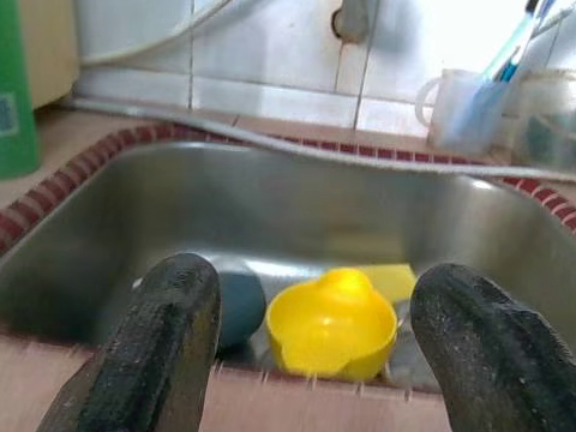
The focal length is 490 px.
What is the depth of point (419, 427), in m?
0.176
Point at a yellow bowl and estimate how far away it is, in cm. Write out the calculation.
Position in the image: (333, 324)
Endpoints: (267, 314), (395, 328)
Size in the image = √((395 − 267)² + (328 − 314)²) = 129 px
True size ≈ 10.5 cm
Depth = focal length × true size ÷ size in the image = 490 × 10.5 ÷ 129 = 39.9 cm
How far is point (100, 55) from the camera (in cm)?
51.2
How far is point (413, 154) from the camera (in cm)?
49.1
